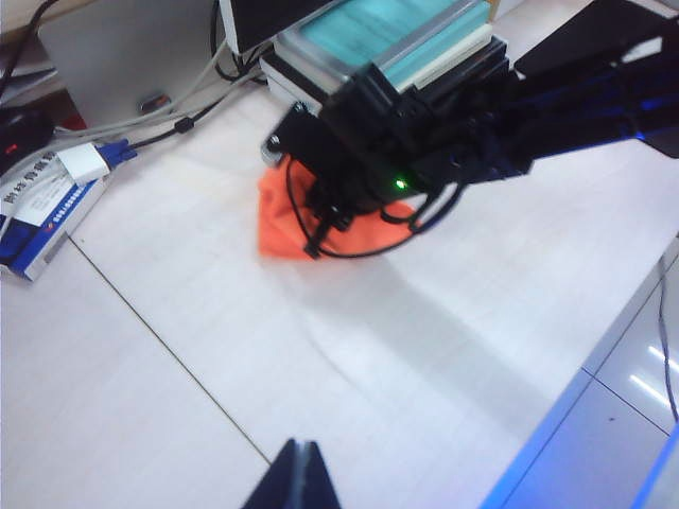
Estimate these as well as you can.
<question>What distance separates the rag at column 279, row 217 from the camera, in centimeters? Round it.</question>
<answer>50cm</answer>
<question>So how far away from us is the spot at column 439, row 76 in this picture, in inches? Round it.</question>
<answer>25in</answer>
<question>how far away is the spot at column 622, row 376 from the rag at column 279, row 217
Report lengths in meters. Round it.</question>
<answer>1.21m</answer>
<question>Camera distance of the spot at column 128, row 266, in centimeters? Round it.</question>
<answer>53cm</answer>
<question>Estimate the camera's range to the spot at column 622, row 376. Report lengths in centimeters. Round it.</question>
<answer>131cm</answer>
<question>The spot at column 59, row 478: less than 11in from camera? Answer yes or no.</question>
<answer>No</answer>
